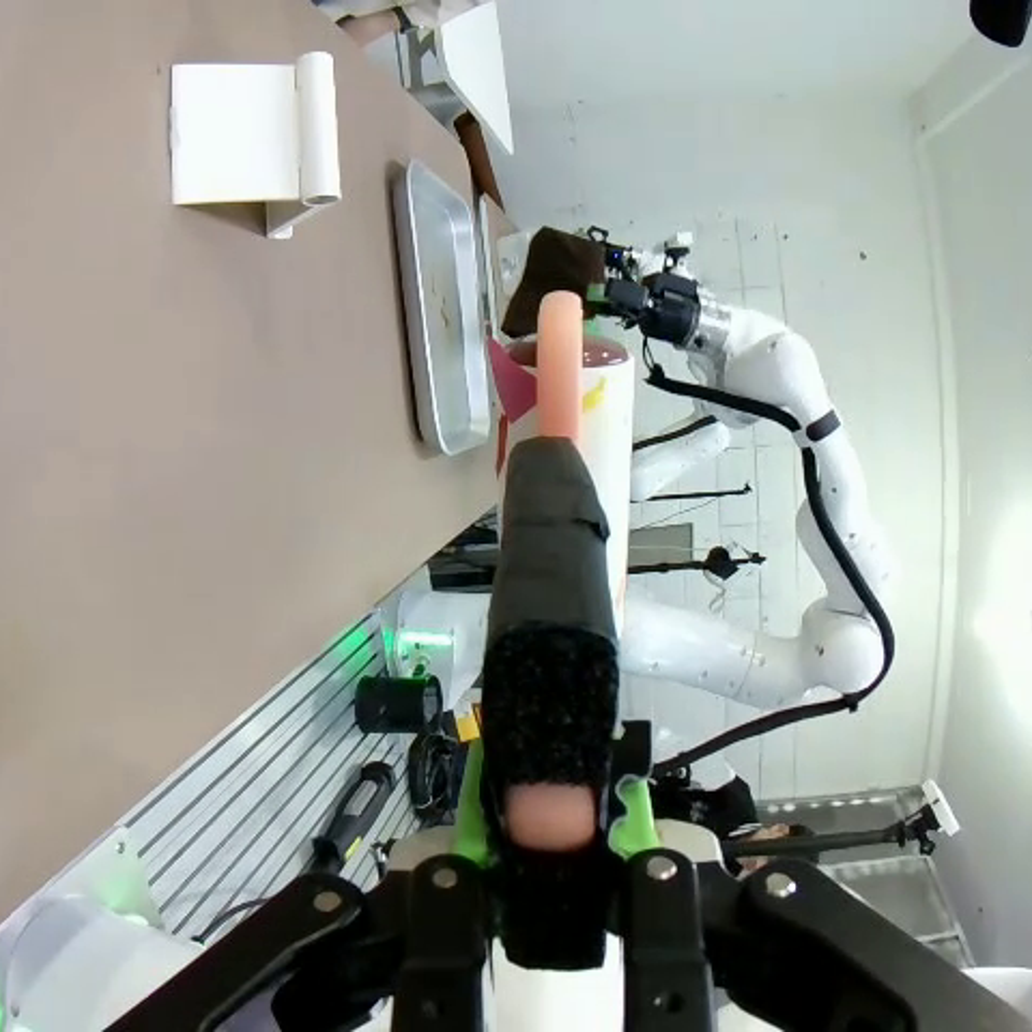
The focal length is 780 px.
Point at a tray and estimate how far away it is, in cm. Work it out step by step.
Pixel: (461, 355)
Endpoints: (429, 171), (457, 451)
Span in pixels = sqrt((457 - 429)^2 + (451 - 171)^2) = 281 px
True span ≈ 37.0 cm
Distance = focal length * true span / span in pixels = 780 * 37.0 / 281 = 102.7 cm
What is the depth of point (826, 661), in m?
0.928
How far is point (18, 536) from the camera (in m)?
0.312
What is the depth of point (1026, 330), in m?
2.697
